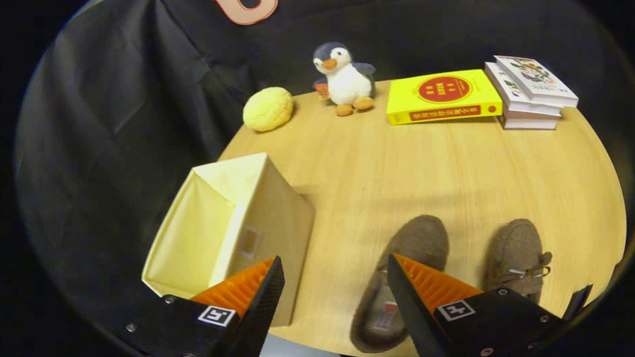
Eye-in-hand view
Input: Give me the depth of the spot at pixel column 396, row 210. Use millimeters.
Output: It's about 348 mm away.
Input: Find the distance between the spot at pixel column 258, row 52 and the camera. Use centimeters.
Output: Depth: 78.7 cm.
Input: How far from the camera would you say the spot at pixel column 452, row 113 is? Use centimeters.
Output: Looks like 39.0 cm.
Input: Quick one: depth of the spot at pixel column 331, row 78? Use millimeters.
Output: The camera is 548 mm from the spot at pixel column 331, row 78.
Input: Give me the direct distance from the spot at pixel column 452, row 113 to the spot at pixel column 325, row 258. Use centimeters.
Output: Straight line: 41.8 cm.
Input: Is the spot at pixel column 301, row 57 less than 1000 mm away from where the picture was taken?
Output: Yes.
